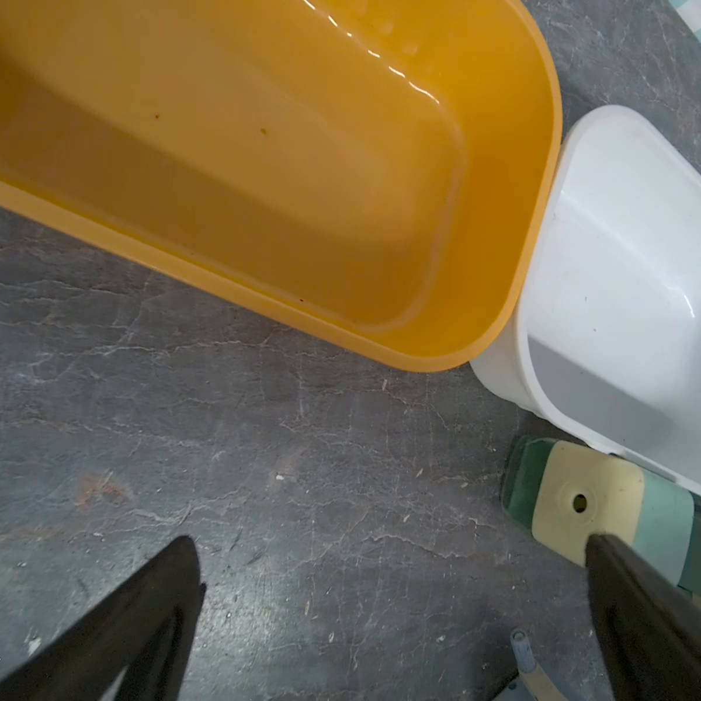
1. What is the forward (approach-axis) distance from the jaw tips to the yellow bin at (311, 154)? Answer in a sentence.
Along where the gripper points, the separation between its tips and the yellow bin at (311, 154) is 15.3 cm.
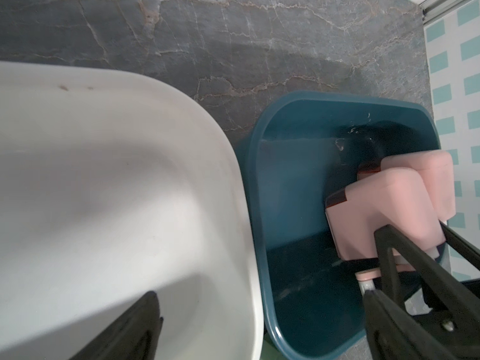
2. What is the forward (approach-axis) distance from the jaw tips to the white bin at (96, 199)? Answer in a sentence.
Along where the gripper points, the separation between its tips and the white bin at (96, 199) is 5.1 cm.
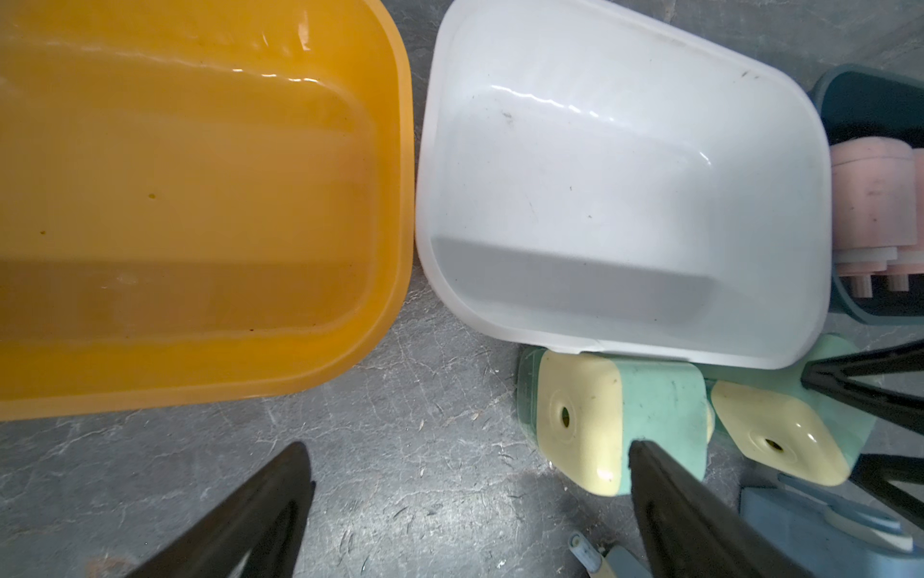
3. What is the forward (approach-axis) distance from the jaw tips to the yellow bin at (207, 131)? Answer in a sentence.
Along where the gripper points, the separation between its tips and the yellow bin at (207, 131) is 12.0 cm.
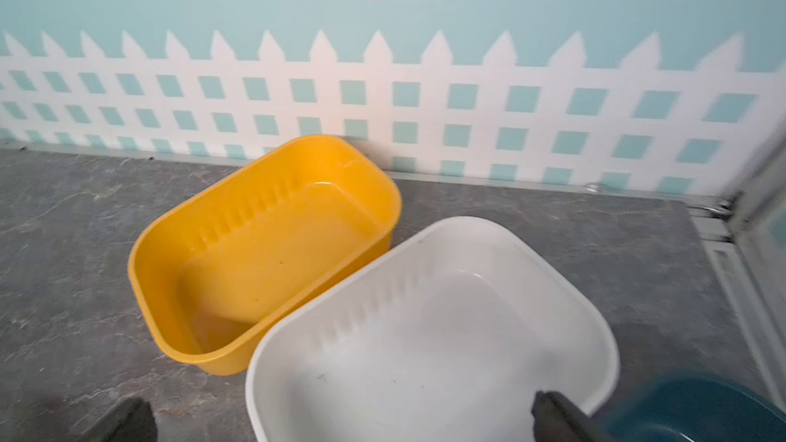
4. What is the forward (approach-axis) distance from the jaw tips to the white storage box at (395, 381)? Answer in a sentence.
Along where the gripper points, the separation between its tips and the white storage box at (395, 381) is 17.1 cm.
